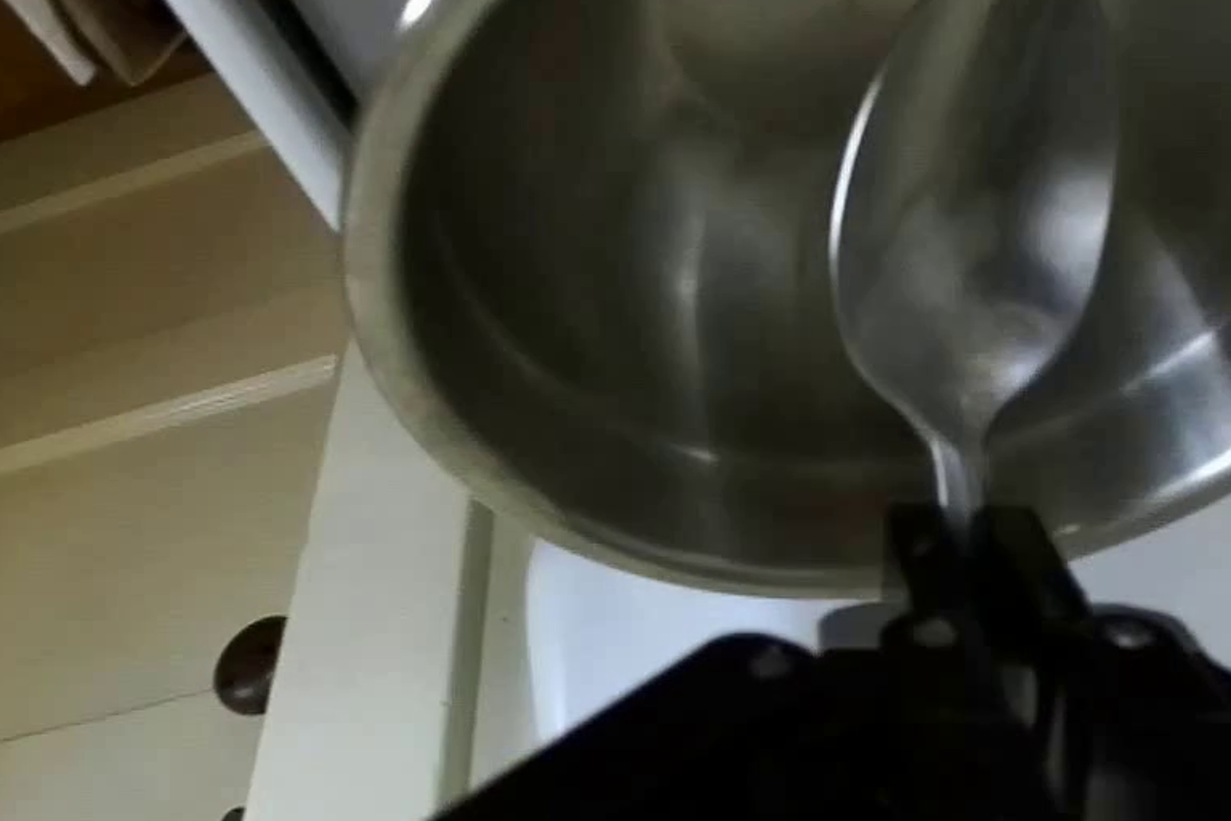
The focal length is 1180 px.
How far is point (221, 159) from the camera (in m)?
1.127
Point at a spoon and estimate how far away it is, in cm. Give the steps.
Position in the image: (972, 186)
Edges: (833, 193), (1099, 259)
Apparent size = sqrt((1099 - 833)^2 + (259 - 193)^2) = 274 px
Actual size ≈ 4.0 cm
Distance = focal length * actual size / apparent size = 1180 * 4.0 / 274 = 17.2 cm
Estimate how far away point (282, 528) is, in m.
0.774
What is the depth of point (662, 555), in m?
0.213
